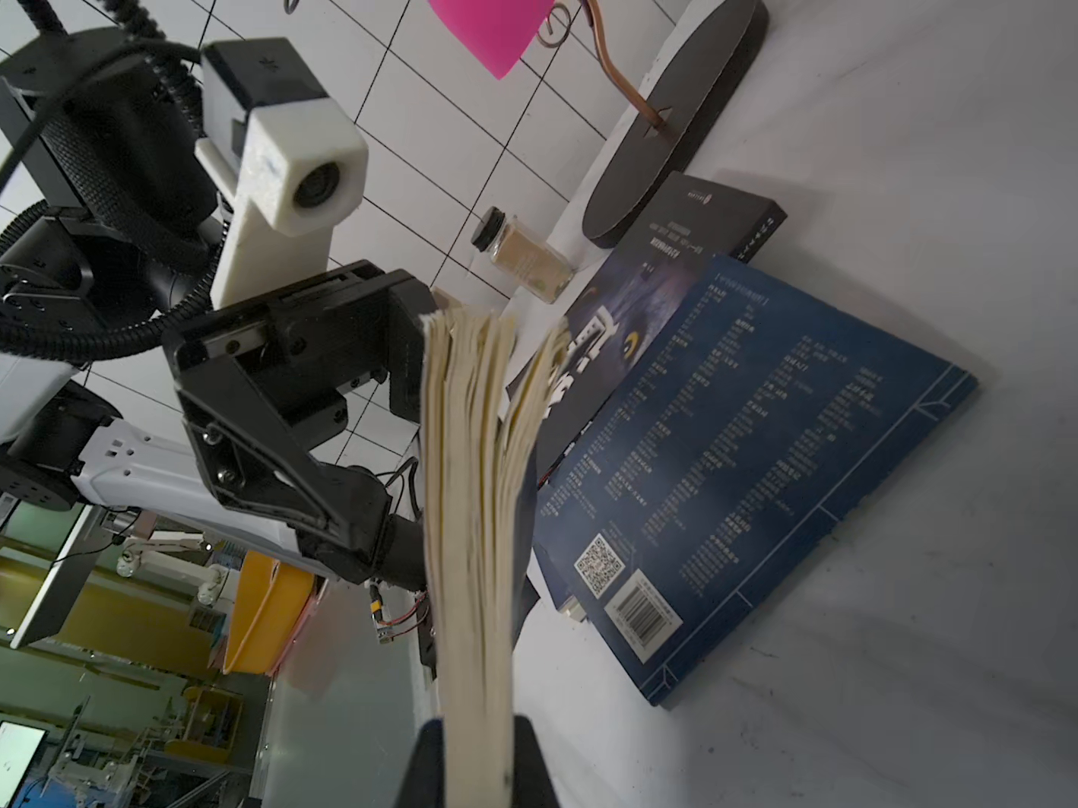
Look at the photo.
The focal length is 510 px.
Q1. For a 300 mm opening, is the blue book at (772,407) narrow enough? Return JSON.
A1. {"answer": true}

